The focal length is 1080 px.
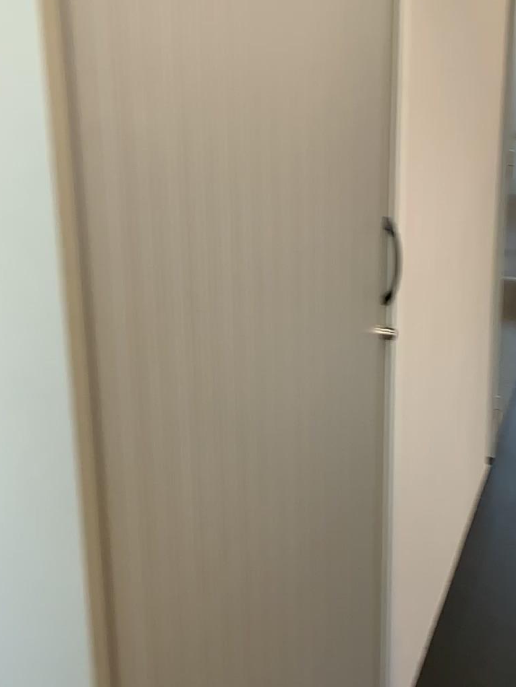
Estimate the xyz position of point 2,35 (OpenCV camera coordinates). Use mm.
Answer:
(-206, -248, 854)

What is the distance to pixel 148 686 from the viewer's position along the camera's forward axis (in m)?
1.20

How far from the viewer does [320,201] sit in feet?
4.93

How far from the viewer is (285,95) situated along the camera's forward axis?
4.41ft

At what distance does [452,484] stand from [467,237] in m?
0.64

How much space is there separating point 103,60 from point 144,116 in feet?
0.29

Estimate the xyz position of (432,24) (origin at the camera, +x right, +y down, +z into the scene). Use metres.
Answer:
(0.34, -0.63, 2.11)

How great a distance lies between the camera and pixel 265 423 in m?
1.42

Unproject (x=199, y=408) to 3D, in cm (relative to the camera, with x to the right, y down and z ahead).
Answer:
(-7, 7, 123)

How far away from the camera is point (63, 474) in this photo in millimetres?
999

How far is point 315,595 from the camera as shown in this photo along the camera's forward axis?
5.61 feet

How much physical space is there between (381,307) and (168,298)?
81cm

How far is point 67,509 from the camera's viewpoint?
101 centimetres

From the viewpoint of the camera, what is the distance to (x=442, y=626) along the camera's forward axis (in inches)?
105

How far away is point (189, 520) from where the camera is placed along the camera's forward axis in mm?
1241
